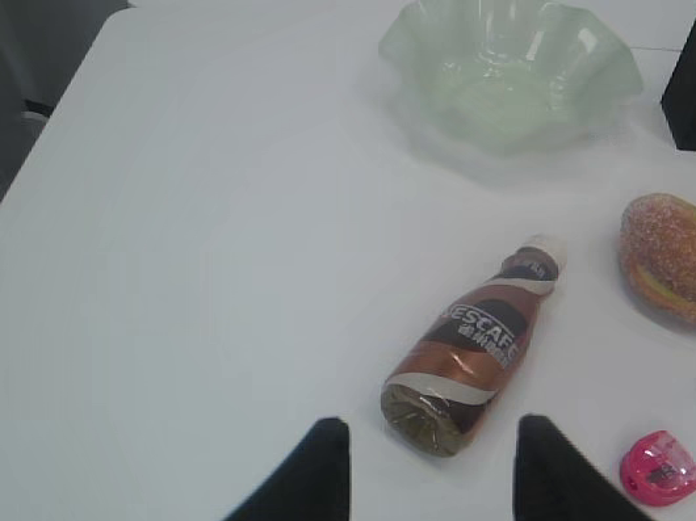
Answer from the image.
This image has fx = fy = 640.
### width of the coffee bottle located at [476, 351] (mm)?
55mm.

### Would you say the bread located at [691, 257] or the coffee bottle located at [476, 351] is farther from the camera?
The bread.

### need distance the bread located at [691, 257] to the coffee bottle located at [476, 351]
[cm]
16.1cm.

